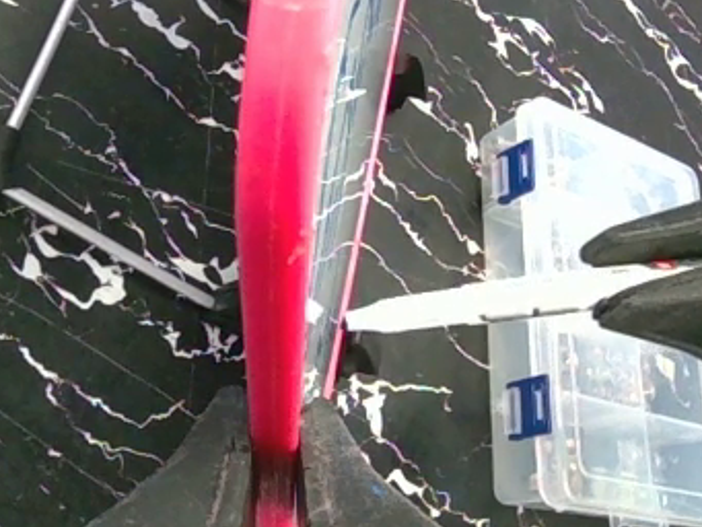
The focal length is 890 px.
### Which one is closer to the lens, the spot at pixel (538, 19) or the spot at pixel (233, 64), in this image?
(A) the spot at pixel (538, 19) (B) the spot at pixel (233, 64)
B

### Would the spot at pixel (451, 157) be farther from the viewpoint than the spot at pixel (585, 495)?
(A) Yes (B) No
A

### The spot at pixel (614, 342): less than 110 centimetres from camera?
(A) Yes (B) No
A

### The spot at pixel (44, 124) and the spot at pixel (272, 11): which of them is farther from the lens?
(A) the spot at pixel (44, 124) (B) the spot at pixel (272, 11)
A

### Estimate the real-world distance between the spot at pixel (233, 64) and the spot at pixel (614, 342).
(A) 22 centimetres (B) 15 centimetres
A

